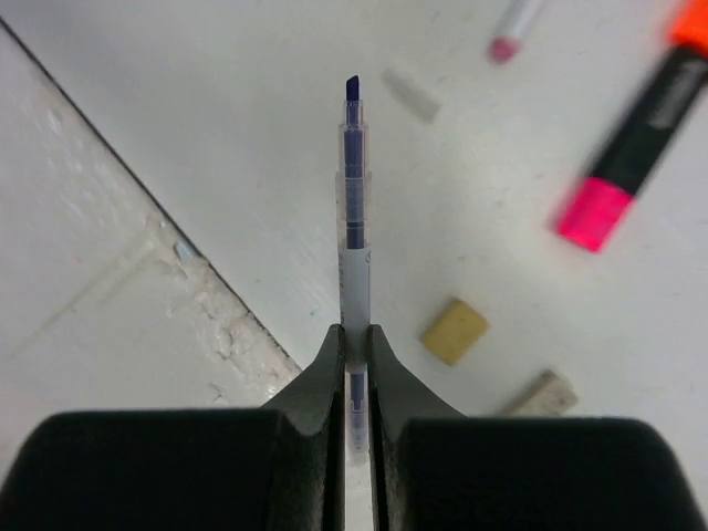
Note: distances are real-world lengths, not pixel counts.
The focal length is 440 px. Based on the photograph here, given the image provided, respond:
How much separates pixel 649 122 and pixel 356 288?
0.180 meters

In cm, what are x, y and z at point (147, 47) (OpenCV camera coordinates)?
(-11.1, -11.6, 22.2)

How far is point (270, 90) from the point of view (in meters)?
0.225

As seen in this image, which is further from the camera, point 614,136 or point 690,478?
point 690,478

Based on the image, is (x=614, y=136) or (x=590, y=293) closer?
(x=614, y=136)

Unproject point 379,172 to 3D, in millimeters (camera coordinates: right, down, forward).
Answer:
(9, -54, 233)

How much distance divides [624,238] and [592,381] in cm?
8.5

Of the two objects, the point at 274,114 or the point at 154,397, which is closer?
the point at 274,114

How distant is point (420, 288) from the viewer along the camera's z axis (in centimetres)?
24.6

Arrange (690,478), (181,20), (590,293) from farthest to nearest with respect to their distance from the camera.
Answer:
(690,478)
(590,293)
(181,20)

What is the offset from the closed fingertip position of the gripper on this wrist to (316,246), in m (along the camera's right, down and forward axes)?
(-0.024, -0.032, 0.093)

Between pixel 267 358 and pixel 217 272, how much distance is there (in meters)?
0.058

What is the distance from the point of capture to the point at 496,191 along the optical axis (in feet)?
0.764

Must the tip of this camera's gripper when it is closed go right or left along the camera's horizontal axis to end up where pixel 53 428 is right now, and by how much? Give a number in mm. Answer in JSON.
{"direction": "left", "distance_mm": 23}

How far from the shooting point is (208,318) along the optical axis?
250 millimetres

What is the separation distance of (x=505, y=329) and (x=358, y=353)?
0.467ft

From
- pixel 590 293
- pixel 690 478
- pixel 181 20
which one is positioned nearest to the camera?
pixel 181 20

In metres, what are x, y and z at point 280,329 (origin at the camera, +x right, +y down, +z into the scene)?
(-0.048, 0.033, 0.255)

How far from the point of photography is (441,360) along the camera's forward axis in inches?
9.69

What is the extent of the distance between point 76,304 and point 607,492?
287 mm

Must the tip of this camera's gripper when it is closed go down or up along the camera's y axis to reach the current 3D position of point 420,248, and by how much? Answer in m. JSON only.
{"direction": "up", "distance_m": 0.031}

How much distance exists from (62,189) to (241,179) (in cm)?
10.0

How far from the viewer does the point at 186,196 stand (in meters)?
0.239

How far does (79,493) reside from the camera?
0.101 feet

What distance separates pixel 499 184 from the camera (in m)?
0.232

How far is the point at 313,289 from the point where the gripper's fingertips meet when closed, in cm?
10.3

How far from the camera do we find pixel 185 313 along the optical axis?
0.821 ft
